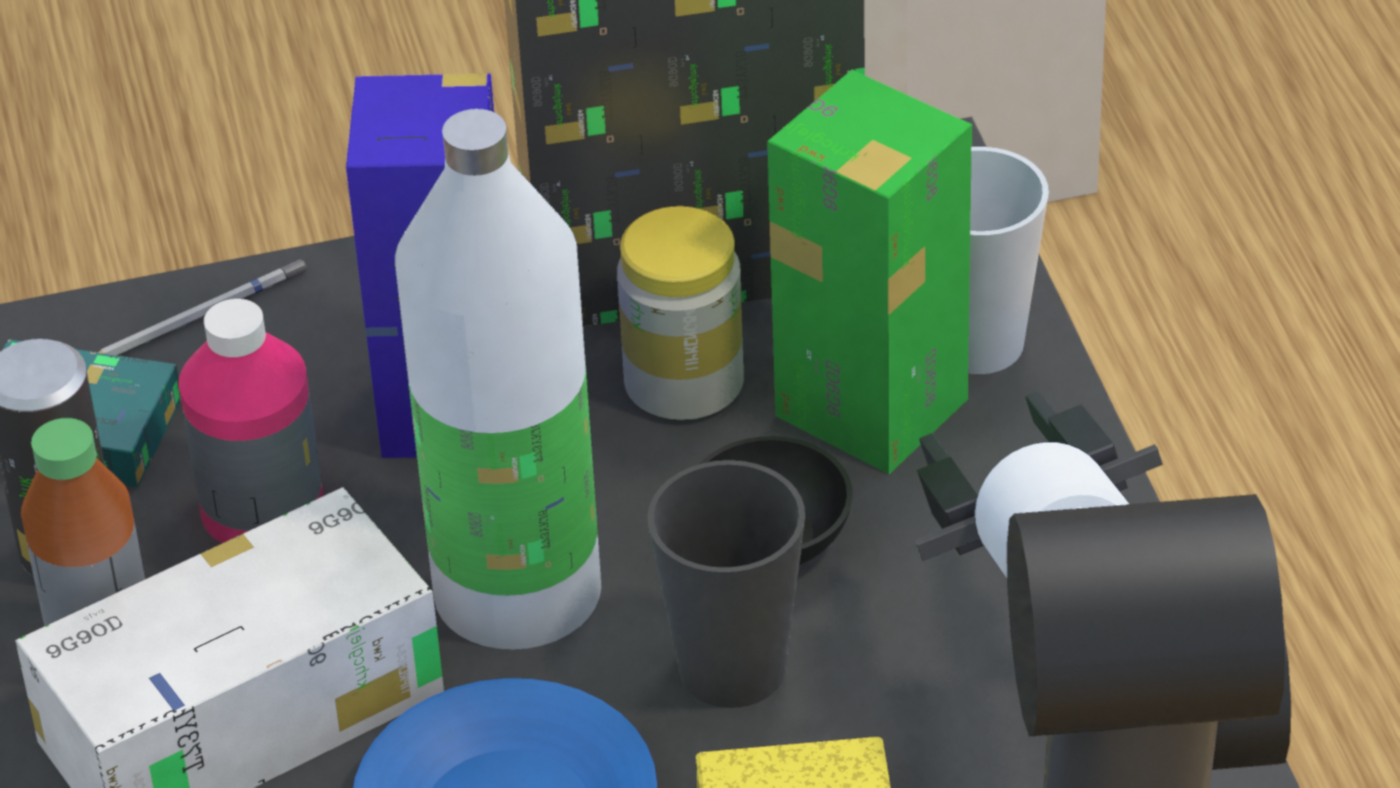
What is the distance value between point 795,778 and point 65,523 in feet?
1.251

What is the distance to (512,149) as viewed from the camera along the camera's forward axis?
11.557ft

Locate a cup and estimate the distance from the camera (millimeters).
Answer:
(728, 576), 1958 millimeters

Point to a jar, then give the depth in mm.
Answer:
(680,313), 2134 mm

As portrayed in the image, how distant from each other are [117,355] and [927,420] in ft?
1.495

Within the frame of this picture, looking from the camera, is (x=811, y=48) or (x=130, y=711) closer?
(x=130, y=711)

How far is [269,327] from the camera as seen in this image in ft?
7.419

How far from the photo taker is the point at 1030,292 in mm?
2190

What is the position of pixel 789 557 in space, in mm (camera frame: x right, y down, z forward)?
(44, 80, 1972)

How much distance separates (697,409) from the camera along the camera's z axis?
85.94 inches

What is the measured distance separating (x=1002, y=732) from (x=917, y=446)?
0.209 m

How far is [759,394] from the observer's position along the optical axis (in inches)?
86.92

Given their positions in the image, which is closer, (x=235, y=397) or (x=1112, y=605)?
(x=1112, y=605)

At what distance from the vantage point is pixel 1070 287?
3.367 meters

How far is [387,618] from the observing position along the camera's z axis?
199.4 centimetres

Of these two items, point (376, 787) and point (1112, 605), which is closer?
point (1112, 605)

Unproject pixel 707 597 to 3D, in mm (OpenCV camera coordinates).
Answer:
(4, 100, 1973)

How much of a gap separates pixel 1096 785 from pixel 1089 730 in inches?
2.04

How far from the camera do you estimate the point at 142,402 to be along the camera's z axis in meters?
2.180
